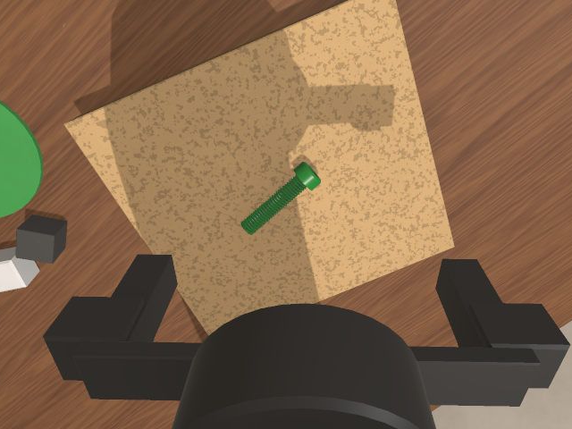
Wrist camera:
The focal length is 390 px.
The bolt @ (281, 197) is at a depth of 260 millimetres.
The cube @ (41, 239) is at a depth of 279 millimetres.
The block @ (7, 271) is at a depth of 287 millimetres.
The spot at pixel (471, 106) is at a depth of 292 millimetres.
The box @ (252, 146) is at a depth of 257 millimetres.
The spot at pixel (164, 88) is at a depth of 237 millimetres.
